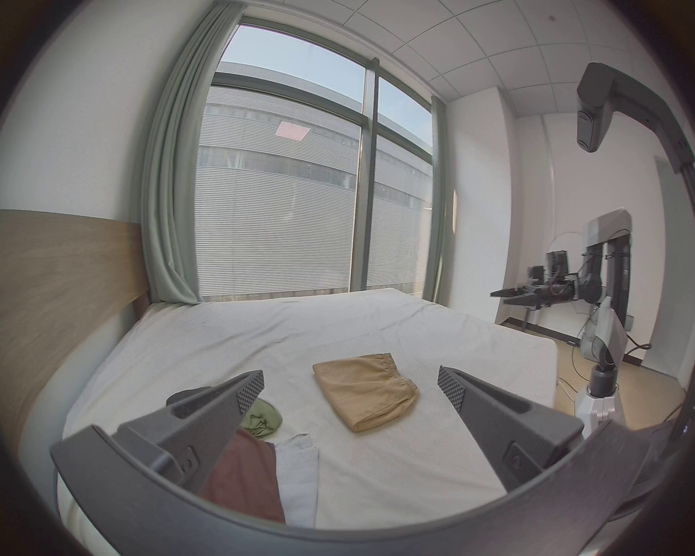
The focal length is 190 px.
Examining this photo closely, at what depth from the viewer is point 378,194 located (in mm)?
1691

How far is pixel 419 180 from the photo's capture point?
1.988m

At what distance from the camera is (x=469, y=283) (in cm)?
190.7

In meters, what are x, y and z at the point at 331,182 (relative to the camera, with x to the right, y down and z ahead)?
(-0.140, -0.821, 1.501)

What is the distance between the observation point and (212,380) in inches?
16.31

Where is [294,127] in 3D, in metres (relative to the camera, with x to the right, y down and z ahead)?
(-0.428, -1.209, 1.223)

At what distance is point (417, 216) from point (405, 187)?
36.8cm

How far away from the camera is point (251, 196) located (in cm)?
118.2

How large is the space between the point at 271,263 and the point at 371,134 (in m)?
1.464

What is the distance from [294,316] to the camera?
0.974m

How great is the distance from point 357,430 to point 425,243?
221.6 cm

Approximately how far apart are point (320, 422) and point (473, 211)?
2.344m

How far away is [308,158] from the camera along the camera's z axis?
1.351 metres

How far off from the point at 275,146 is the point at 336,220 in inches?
30.86

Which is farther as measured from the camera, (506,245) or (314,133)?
(506,245)

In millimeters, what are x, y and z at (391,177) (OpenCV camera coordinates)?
(446, -1023, 1747)

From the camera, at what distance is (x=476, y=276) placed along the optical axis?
72.52 inches

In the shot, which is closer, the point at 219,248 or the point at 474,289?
the point at 219,248

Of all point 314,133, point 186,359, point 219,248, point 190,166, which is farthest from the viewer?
point 314,133

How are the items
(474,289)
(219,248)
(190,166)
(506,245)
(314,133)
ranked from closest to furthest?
1. (190,166)
2. (219,248)
3. (314,133)
4. (506,245)
5. (474,289)

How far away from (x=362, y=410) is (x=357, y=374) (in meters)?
0.136

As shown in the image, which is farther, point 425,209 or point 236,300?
point 425,209

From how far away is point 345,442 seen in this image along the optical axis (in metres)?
0.321
